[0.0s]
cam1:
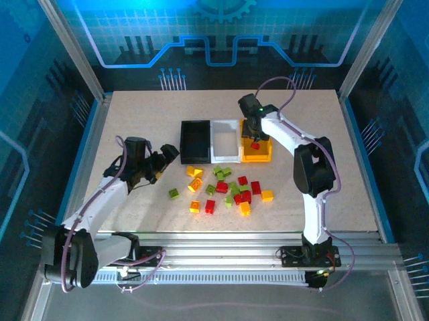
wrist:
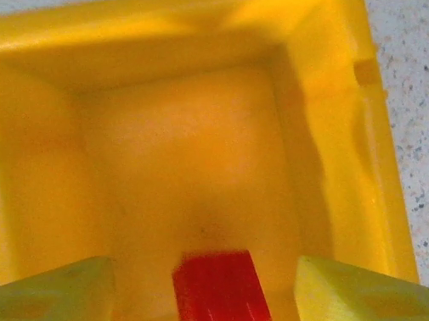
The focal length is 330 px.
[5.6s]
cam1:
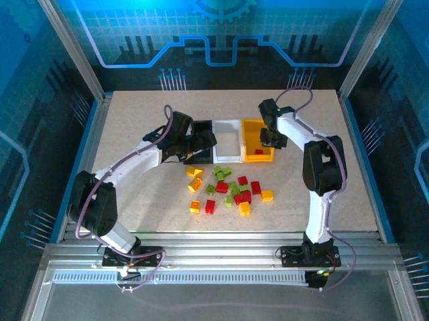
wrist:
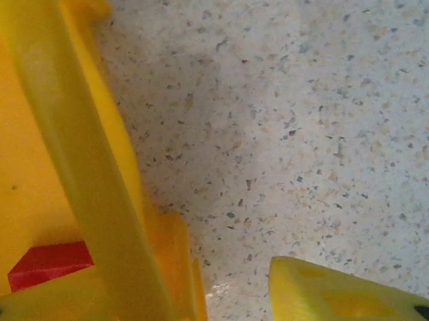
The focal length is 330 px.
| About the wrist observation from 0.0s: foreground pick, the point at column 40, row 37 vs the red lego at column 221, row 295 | The point at column 40, row 37 |
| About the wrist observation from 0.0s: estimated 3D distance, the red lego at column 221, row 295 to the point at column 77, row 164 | 9 cm |
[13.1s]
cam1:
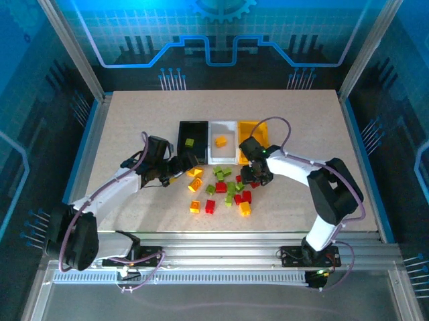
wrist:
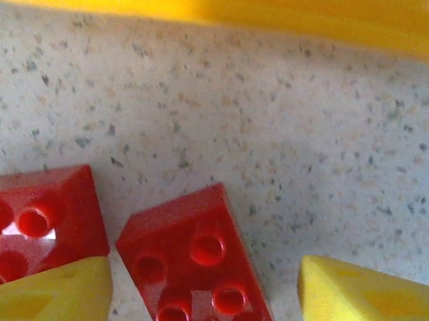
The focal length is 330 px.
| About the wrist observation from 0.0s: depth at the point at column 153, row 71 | 15 cm |
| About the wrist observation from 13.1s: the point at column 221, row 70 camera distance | 10 cm |
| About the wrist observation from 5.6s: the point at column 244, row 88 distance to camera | 13 cm |
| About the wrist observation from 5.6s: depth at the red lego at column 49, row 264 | 12 cm |
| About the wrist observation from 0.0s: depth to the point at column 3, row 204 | 10 cm |
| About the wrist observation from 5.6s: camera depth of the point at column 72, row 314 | 7 cm |
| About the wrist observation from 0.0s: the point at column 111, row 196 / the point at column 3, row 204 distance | 7 cm |
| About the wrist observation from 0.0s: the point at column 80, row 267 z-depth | 8 cm |
